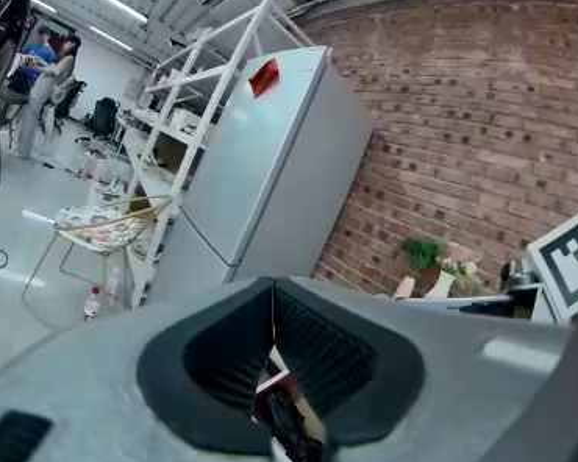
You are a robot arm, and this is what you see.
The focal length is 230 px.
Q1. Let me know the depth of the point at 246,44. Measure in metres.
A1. Maybe 0.950 m.

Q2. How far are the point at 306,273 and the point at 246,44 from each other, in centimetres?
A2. My estimate is 124.2 cm.

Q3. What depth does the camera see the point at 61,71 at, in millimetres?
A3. 1555 mm from the camera.

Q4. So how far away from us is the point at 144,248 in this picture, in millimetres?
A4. About 1356 mm.

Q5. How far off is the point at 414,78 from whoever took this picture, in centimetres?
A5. Maybe 104.3 cm.

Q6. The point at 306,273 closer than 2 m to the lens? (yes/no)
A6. Yes.

